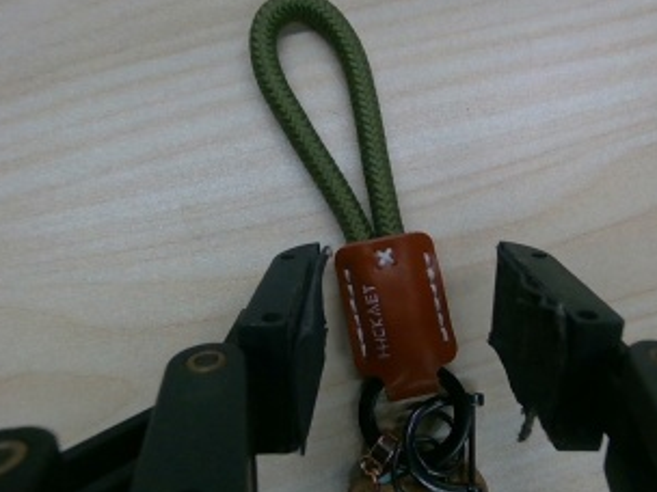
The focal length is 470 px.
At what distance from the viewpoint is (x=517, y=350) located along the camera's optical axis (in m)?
0.084

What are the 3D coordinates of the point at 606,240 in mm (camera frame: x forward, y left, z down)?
(120, -75, -1)

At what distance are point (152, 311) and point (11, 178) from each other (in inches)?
1.91

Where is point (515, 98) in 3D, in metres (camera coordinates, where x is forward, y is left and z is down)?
(0.121, -0.050, -0.040)

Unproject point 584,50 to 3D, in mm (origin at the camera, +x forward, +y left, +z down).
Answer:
(121, -70, -53)

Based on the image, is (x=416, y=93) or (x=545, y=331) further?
(x=416, y=93)

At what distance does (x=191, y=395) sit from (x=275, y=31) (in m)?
0.093

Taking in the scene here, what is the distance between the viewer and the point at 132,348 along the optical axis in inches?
4.87

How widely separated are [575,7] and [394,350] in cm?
10.4

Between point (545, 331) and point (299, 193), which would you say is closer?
point (545, 331)

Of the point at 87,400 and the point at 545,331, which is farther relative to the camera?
the point at 87,400

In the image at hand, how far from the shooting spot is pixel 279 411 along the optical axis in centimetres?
7.3

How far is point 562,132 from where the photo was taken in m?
0.120

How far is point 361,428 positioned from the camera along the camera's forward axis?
11.6 centimetres

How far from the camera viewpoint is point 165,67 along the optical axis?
0.408 ft

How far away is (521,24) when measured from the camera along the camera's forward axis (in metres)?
0.121

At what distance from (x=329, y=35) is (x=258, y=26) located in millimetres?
18

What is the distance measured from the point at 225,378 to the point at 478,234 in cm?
8.0

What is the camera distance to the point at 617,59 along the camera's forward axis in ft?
0.395

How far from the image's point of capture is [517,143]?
121mm
